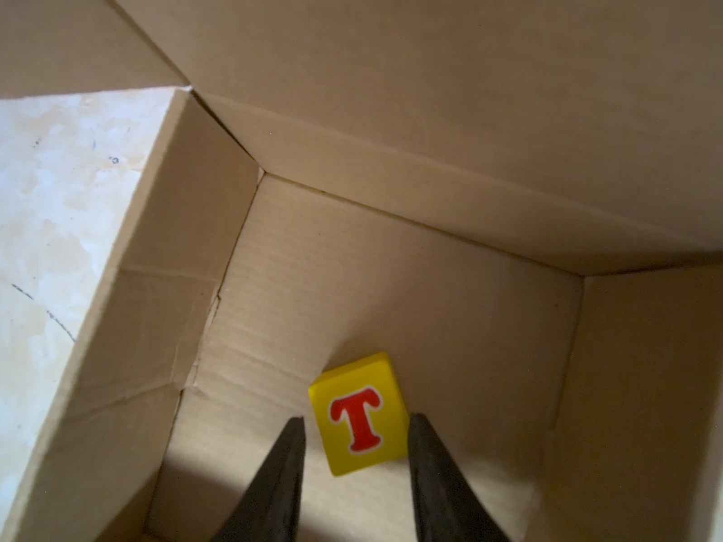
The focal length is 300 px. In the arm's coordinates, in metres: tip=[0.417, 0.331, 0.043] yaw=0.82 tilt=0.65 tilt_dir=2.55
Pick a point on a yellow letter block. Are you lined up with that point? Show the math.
Yellow letter block: pixel (360, 412)
Going straight down, the gripper lands at: (352, 430)
Gap right in the picture ~ 0.003 m
Gap up in the picture ~ 0.006 m
Picture right, in the arm's axes = (cos(yaw), sin(yaw)) = (cos(0.82), sin(0.82)) = (0.682, 0.731)
Picture up, in the arm's axes = (-sin(yaw), cos(yaw)) = (-0.731, 0.682)
Move = gap right * picture right + gap up * picture up = 0.003 * (0.682, 0.731) + 0.006 * (-0.731, 0.682) = (-0.002, 0.006) m
New position = tip + move = (0.417, 0.331) + (-0.002, 0.006) = (0.415, 0.337) m
Distance to move = sqrt((-0.002)**2 + 0.006**2) = 0.006 m
Lined up (within 0.02 m)? 0.006 < 0.02, so yes
